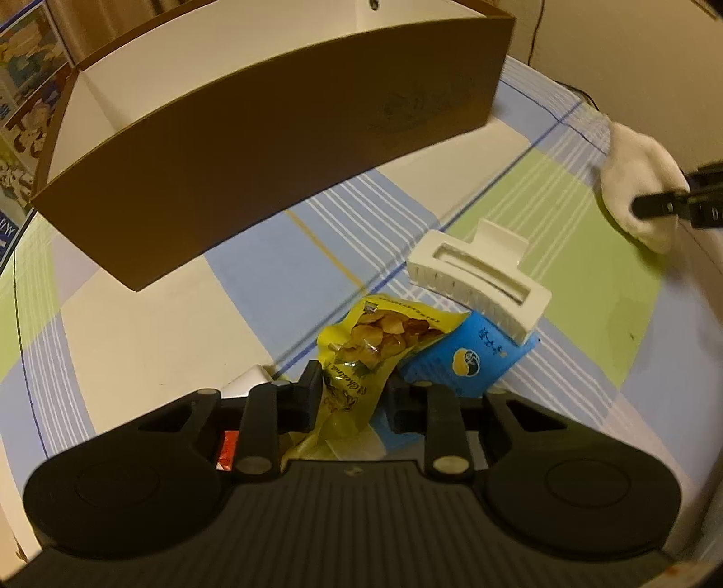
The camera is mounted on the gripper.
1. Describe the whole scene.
A black gripper reaches over a table with a blue, green and white patterned covering, holding a shiny yellow packet. A blue packet and a white clip lie close by, and an open brown box with a white inside stands behind them. At the right edge, another dark gripper is by a whitish object.
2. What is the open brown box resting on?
The brown box is resting on the table with the patterned covering.
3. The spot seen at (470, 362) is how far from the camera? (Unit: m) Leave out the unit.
0.186
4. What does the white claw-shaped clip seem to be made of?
It seems to be made of plastic.
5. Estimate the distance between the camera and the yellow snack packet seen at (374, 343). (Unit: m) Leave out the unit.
0.150
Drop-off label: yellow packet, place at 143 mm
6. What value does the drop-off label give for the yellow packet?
The label gives 143 mm.
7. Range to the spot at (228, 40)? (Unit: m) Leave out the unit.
0.292
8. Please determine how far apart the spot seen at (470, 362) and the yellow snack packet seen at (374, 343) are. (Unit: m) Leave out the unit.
0.072
